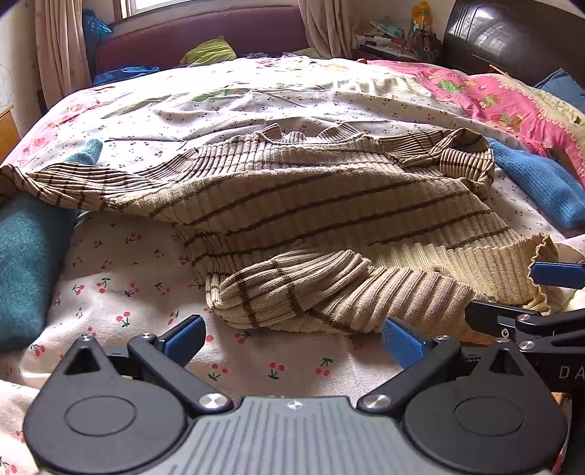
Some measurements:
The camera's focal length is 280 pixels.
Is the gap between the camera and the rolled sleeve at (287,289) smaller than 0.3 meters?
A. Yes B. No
A

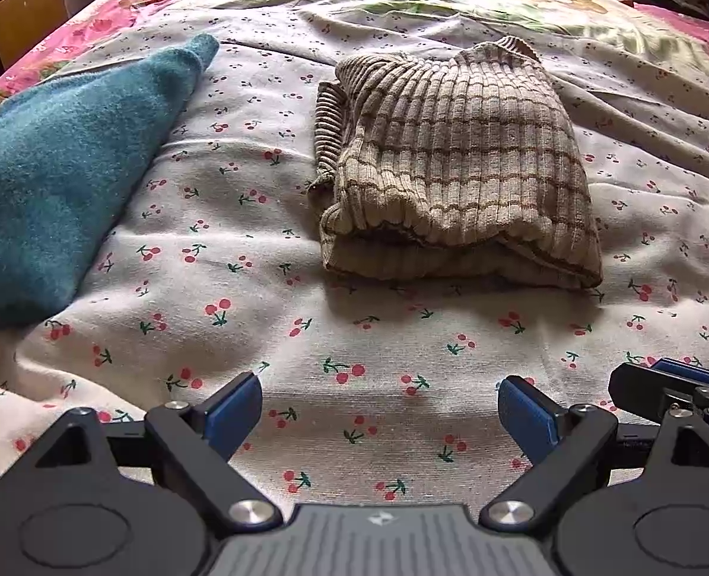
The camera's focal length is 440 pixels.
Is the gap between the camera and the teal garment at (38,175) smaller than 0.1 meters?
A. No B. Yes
A

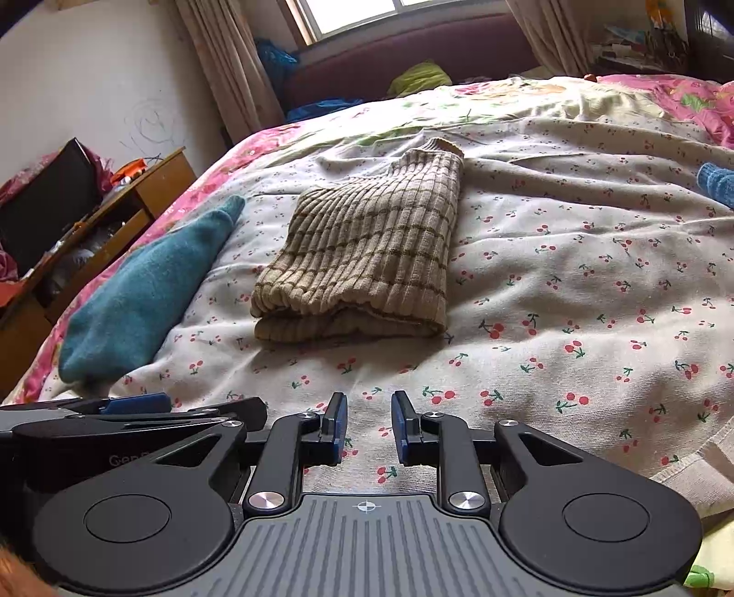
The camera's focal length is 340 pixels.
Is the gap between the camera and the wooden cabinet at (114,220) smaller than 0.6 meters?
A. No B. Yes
A

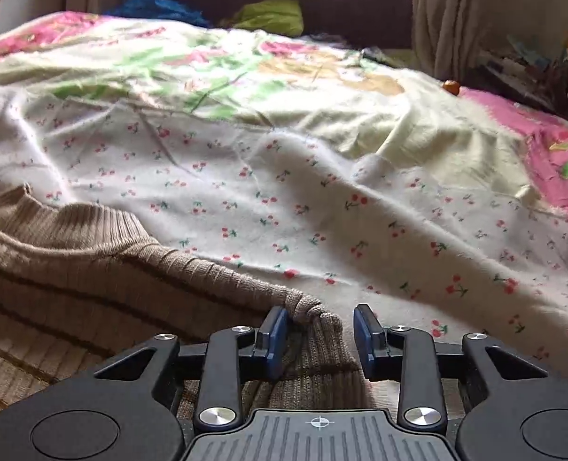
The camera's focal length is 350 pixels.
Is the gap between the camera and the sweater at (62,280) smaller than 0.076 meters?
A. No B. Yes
A

